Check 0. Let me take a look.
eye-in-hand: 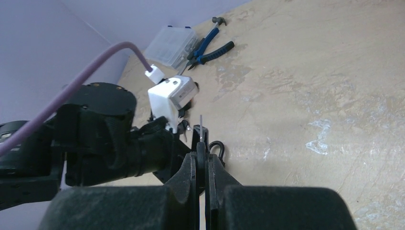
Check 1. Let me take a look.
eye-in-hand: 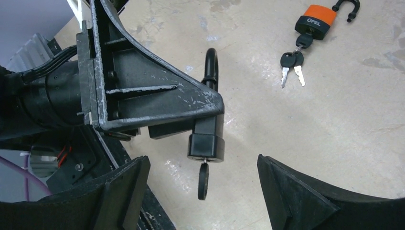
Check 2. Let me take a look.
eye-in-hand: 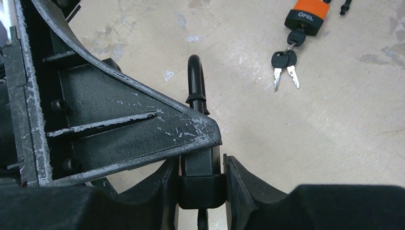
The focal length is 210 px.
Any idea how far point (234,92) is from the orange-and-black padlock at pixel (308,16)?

Approx. 0.136 m.

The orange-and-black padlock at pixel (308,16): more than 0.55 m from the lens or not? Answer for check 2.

No.

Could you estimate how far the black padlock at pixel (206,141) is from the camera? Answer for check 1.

Approx. 0.150 m.

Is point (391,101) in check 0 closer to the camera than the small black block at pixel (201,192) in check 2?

No.

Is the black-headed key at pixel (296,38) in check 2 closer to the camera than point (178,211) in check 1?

Yes.

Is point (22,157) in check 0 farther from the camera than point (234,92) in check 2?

No.

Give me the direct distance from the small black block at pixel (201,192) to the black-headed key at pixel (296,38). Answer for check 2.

Approx. 0.249 m.

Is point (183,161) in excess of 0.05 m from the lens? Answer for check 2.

Yes.

